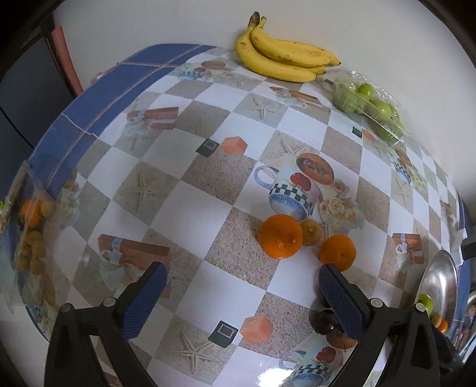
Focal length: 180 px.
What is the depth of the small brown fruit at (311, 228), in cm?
17.3
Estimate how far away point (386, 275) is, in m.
0.17
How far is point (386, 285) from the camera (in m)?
0.16
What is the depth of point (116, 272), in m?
0.15
